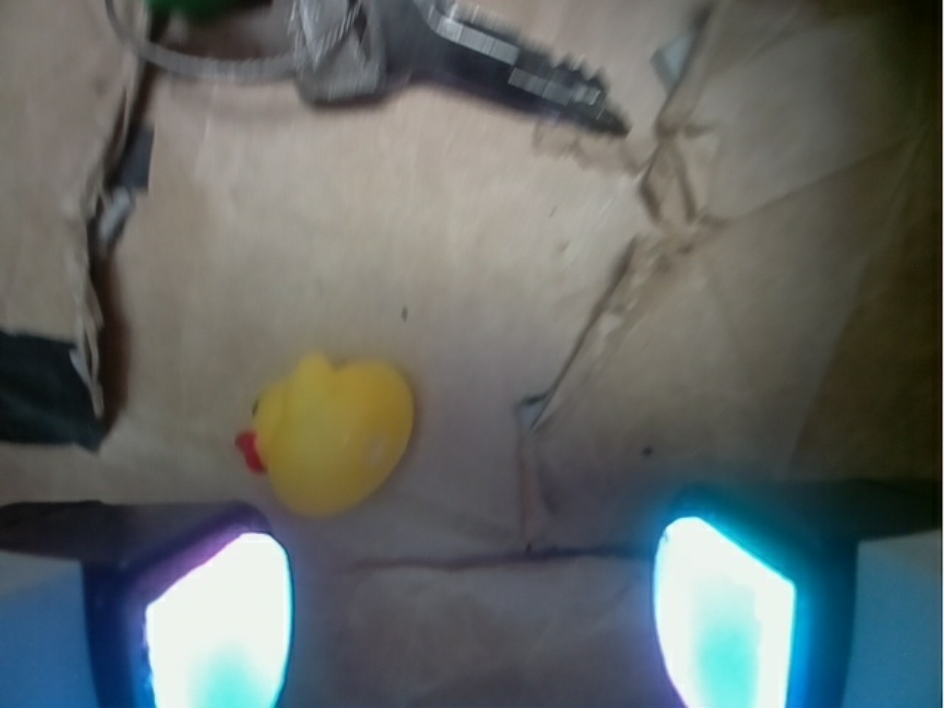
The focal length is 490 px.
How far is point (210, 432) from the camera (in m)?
0.109
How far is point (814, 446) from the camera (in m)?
0.103
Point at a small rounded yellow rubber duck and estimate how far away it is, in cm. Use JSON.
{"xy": [332, 431], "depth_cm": 8.9}
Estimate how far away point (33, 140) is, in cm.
9.3
